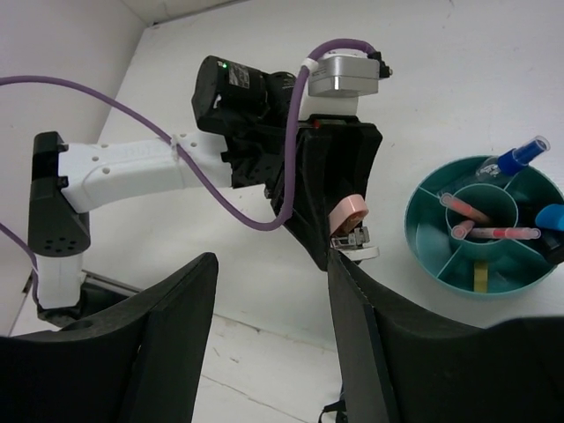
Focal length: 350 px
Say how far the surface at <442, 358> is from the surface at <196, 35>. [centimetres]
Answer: 98.0 cm
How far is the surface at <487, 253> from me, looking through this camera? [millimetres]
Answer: 346 mm
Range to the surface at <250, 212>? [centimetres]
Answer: 61.1 cm
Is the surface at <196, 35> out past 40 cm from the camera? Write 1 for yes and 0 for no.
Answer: 1
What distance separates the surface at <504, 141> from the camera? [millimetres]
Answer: 455 mm
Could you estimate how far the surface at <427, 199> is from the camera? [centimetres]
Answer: 39.3 cm
